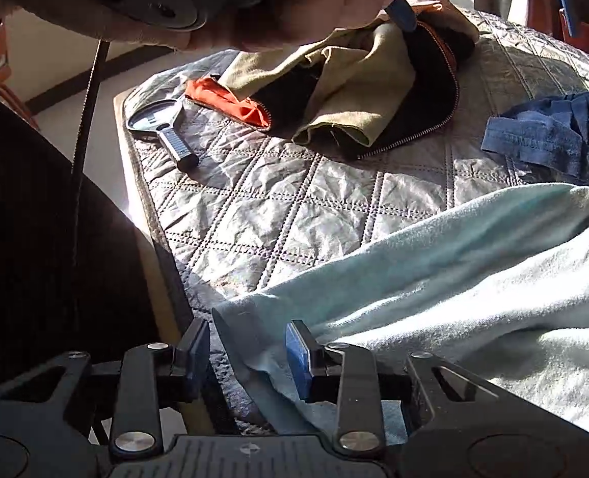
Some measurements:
Q: What distance separates the spot at pixel x=285, y=288 from the camera? Give it in mm. Just the number.
A: 183
Q: Estimate how far from the lens the spot at pixel x=552, y=152 is. Give it in mm. Just the number.
A: 211
Q: Tell which is farther away: the spot at pixel x=65, y=60 or the spot at pixel x=160, y=356.
A: spot at pixel x=65, y=60
Q: How far is the spot at pixel x=534, y=215 away from the spot at pixel x=331, y=210? Give it in mm. Just the number.
A: 129
